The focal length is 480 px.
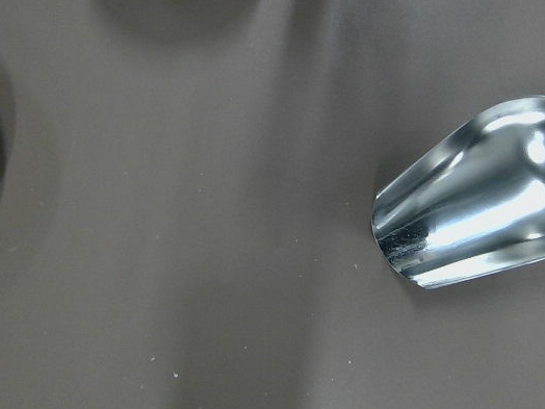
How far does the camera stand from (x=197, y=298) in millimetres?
337

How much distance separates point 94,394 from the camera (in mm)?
339

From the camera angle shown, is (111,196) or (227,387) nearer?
(227,387)

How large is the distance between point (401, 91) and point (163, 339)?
0.239 m

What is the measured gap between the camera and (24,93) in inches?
14.43

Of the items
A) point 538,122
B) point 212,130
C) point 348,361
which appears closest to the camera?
point 538,122

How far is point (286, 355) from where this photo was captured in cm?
32.7

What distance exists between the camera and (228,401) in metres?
0.328

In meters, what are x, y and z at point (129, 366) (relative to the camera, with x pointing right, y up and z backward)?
(-0.098, -0.111, -0.338)

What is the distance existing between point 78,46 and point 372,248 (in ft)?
0.867

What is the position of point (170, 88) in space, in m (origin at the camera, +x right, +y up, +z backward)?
(-0.075, 0.085, -0.353)

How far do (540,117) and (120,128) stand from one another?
0.283 metres

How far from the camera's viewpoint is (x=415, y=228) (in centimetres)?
31.2

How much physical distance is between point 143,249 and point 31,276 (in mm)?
83

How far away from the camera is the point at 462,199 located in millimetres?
303

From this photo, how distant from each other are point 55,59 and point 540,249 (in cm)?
36.3

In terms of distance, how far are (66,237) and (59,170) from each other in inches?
1.96

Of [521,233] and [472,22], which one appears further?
[472,22]

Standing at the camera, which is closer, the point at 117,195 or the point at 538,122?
the point at 538,122

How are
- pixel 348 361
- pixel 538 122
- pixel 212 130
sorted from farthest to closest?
pixel 212 130, pixel 348 361, pixel 538 122

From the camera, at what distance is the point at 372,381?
1.046 ft

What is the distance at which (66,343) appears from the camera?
34.5 centimetres

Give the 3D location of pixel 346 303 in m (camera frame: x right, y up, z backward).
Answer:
(0.050, -0.066, -0.325)
